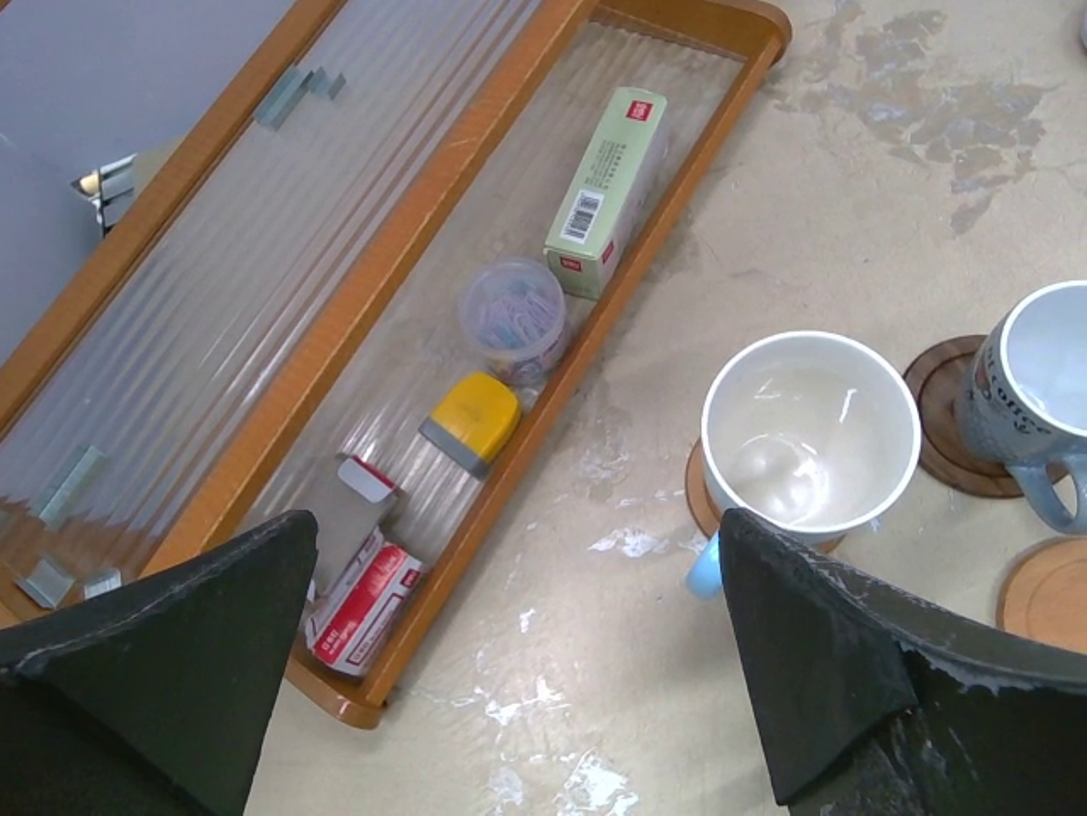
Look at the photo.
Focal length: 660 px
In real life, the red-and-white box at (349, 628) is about seven centimetres long.
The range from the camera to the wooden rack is forty-three centimetres.
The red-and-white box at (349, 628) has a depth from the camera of thirty-four centimetres.
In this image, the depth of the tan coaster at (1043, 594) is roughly thirty-one centimetres.
